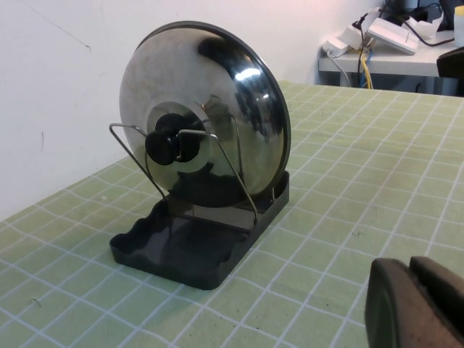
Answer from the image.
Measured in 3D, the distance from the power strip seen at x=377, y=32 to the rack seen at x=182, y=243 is 98.4cm.
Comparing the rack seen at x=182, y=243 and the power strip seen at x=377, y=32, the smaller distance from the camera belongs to the rack.
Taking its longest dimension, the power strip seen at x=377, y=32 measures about 14.6cm.
